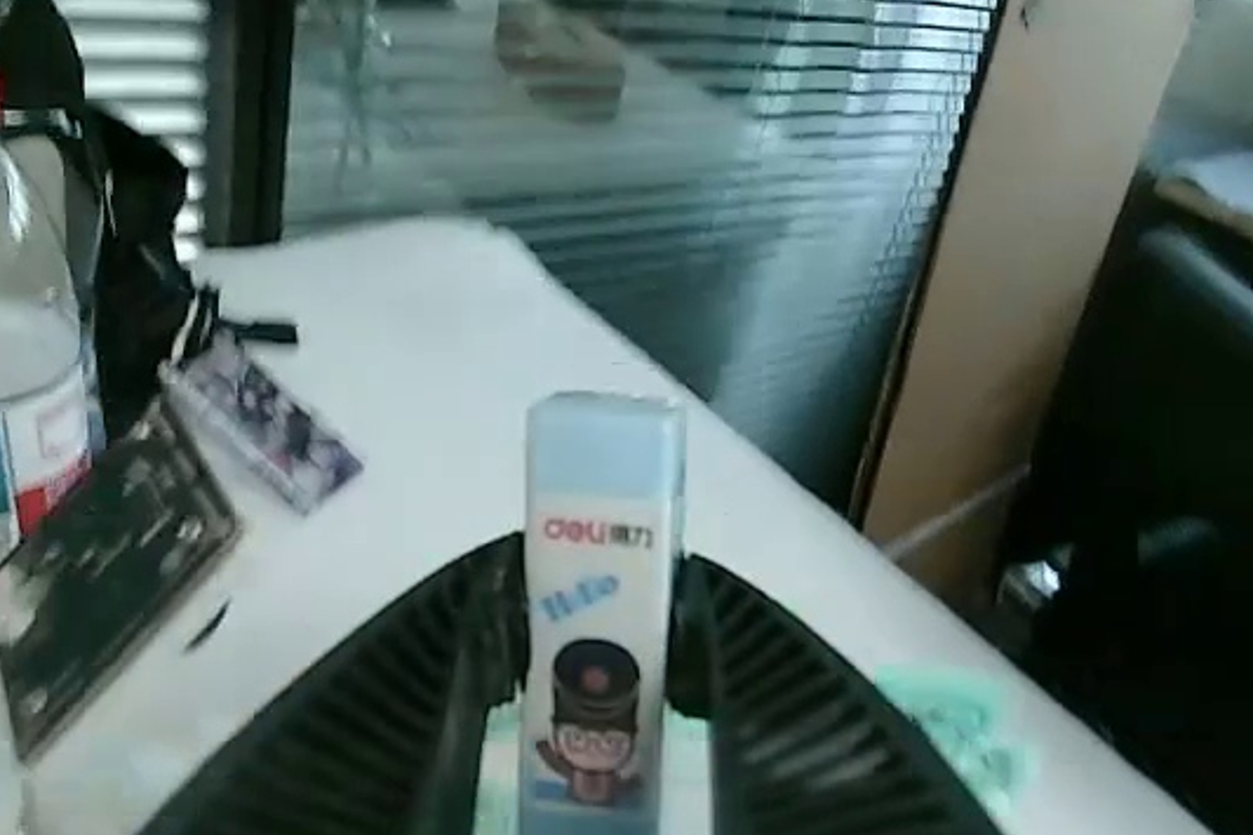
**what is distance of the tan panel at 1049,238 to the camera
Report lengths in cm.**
121.3 cm

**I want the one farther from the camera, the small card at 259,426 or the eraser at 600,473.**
the small card

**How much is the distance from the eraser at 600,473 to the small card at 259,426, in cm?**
43.6 cm

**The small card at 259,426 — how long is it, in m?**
0.094 m

